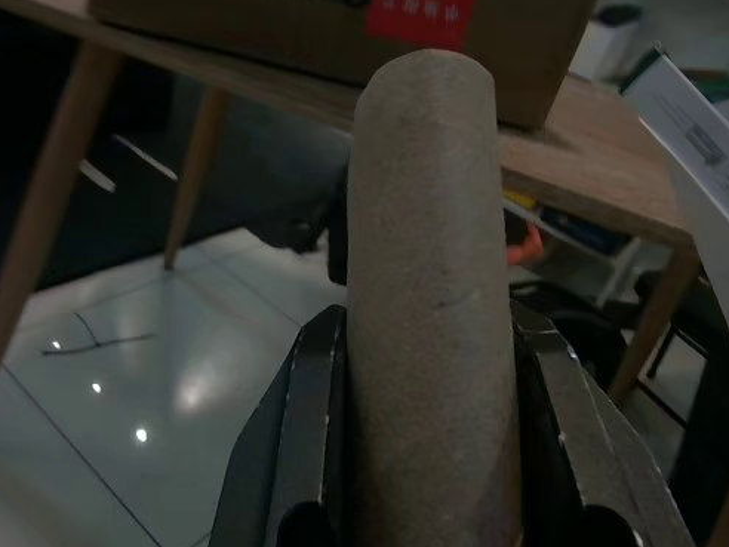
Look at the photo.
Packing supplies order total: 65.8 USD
[request] The spot at pixel 599,156 and the cardboard tube at 431,316: which one is nearer to the camera?
[reply] cardboard tube at 431,316
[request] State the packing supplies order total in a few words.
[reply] 65.8 USD
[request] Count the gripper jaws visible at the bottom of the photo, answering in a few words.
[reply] Two gripper jaws.
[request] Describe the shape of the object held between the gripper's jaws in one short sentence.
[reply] It is a long cylinder.
[request] Say which is more distant from the camera: the spot at pixel 531,174 or the spot at pixel 494,187.
[reply] spot at pixel 531,174
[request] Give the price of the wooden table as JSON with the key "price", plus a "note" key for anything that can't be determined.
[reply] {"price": null, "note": "The price can't be told from the photo."}
[request] I want to know how far the spot at pixel 383,494 is from the camera. (Unit: inches) Number only.
[reply] 2.9
[request] What's the distance to the spot at pixel 470,355 from the camera position? (Unit: inches) Number only.
[reply] 3.0
